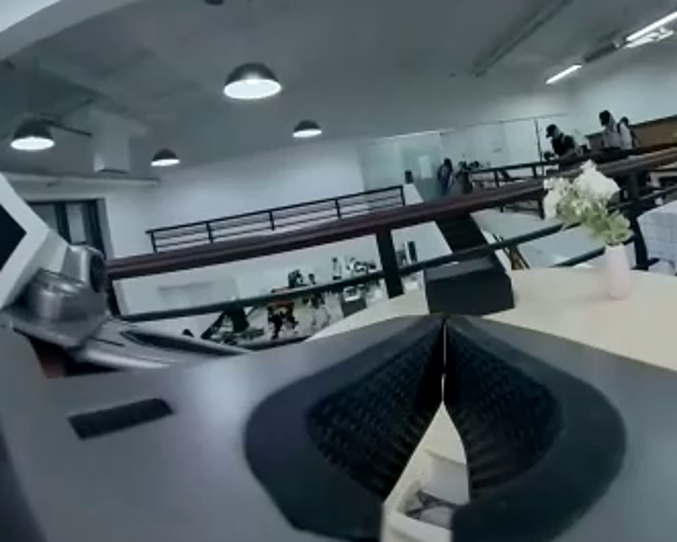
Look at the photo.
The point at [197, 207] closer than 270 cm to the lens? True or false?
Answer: False.
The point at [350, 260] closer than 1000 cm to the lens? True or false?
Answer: True.
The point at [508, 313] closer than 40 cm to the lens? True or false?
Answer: False.
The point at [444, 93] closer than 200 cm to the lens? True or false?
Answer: False.
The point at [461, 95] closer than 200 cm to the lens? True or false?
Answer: False.
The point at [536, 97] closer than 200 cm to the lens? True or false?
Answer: False.
